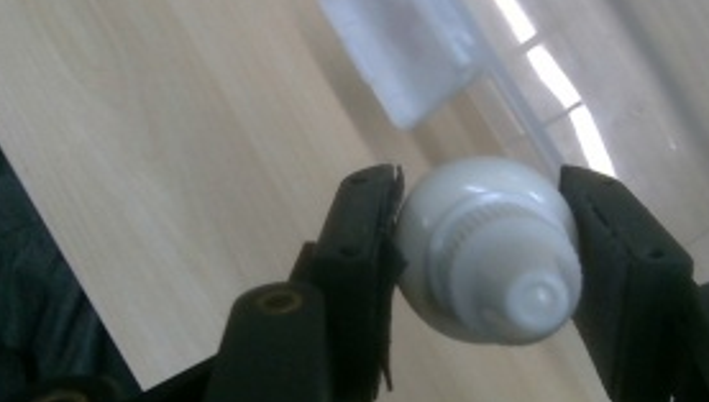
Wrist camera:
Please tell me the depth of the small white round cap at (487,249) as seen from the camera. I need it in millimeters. 76 millimeters
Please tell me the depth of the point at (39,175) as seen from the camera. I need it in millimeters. 297 millimeters
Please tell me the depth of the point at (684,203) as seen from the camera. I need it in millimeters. 260 millimeters
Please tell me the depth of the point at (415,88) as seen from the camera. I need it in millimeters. 208 millimeters
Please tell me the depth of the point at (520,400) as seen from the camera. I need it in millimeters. 274 millimeters
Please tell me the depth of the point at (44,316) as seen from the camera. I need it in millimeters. 398 millimeters
